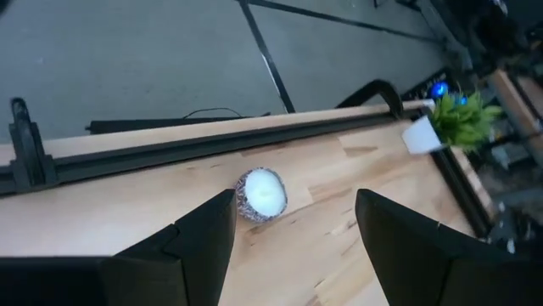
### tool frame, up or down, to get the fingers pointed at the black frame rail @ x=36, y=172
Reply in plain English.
It's down in the gripper's frame.

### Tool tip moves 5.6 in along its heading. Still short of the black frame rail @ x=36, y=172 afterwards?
no

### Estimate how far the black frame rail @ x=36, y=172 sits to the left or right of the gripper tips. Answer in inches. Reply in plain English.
Close to 7.7 in to the left.

